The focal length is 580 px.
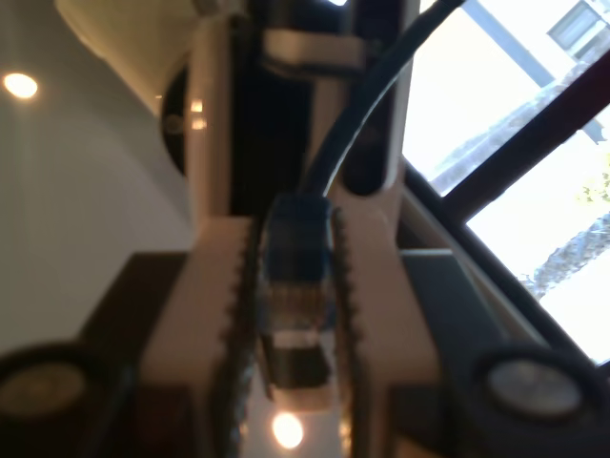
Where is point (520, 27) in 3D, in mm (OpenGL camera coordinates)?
(957, 900, -2569)

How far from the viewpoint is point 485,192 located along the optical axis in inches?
91.76

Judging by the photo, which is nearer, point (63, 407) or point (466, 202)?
point (63, 407)

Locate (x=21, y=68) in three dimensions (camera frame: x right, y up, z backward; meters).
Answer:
(-0.826, 0.482, -1.719)

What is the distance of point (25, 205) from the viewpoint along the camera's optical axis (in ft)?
5.569

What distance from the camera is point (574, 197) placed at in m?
2.645

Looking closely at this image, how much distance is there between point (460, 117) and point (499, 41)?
0.364m

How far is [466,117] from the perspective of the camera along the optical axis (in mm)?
2659

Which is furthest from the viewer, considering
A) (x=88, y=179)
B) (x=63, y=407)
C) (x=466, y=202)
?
(x=466, y=202)

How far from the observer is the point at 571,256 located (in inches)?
107.80

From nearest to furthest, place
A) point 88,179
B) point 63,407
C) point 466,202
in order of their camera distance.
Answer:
point 63,407 → point 88,179 → point 466,202

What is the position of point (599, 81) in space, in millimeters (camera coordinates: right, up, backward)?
(857, 436, -1693)

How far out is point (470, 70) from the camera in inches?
105.06

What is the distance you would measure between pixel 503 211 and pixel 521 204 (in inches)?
3.47

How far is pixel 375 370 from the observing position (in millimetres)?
77

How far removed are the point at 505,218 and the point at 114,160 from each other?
171.2 cm

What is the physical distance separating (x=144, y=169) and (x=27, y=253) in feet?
1.364

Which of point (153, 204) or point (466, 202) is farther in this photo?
point (466, 202)

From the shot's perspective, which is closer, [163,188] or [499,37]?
[163,188]

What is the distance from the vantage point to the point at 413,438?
67 mm

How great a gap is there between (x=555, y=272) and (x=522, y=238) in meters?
0.275

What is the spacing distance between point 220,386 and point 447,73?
2.822 m

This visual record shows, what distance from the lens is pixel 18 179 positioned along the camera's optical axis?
169.9 cm
